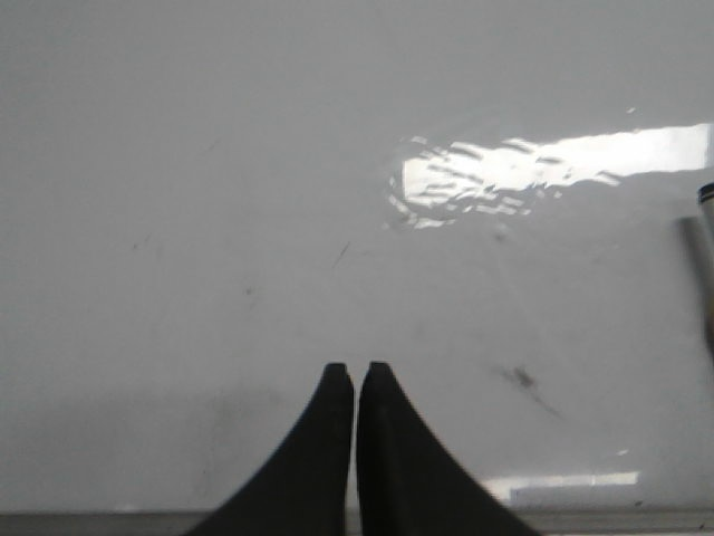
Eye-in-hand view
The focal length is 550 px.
Q: In this image, which is closer: the spot at pixel (216, 490) or the spot at pixel (276, 144)? Answer in JSON.
A: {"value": "spot at pixel (216, 490)"}
Q: Please estimate how far the spot at pixel (16, 155) lies from the spot at pixel (276, 144). In mm, please. Answer in JSON.
A: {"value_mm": 152}
Q: Determine whether the spot at pixel (167, 310) is positioned at a distance of less than 100 millimeters from the camera. Answer in JSON.
A: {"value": false}
Q: Estimate depth: the spot at pixel (366, 75). In mm, please. Answer in JSON.
A: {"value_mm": 335}
Q: The spot at pixel (16, 155) closer than the spot at pixel (245, 461)? Answer in JSON.
A: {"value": false}
Q: From where this photo was taken, how far away is the spot at pixel (117, 26)? In mm, please. Answer in JSON.
A: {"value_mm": 356}
